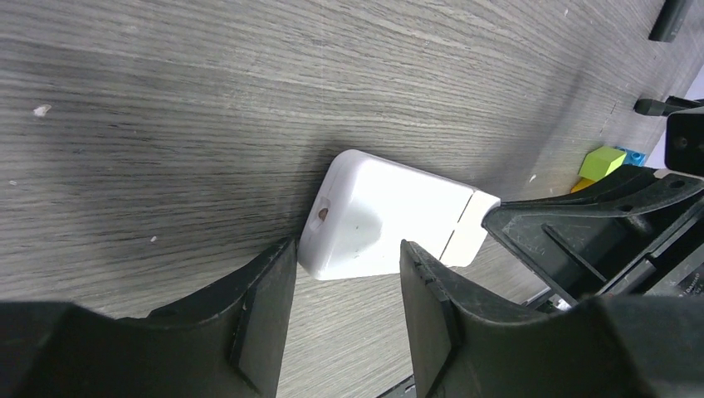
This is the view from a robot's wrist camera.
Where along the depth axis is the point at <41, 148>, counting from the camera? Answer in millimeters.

84 mm

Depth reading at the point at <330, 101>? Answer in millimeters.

133 mm

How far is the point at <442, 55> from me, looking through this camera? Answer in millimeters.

162 mm

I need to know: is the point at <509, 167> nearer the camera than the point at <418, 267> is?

no

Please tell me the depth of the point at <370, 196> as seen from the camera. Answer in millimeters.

143 mm

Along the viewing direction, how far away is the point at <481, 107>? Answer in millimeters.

202 mm

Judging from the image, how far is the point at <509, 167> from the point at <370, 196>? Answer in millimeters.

163 mm

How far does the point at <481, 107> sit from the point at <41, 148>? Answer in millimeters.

192 mm

